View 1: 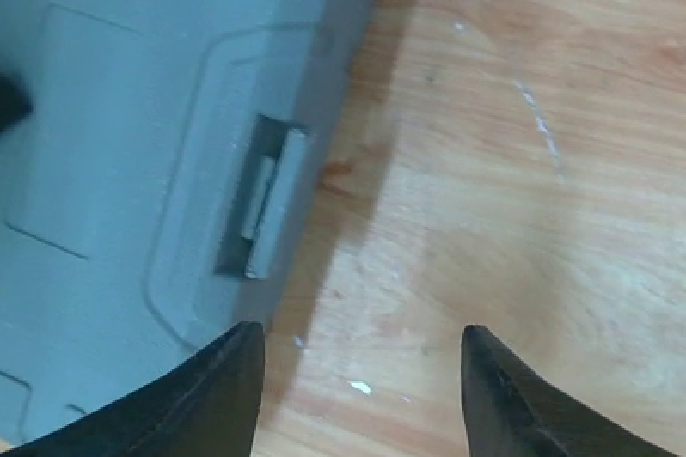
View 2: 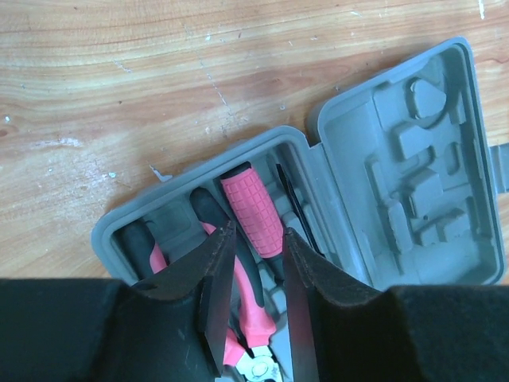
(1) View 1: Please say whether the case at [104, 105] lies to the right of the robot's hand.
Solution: no
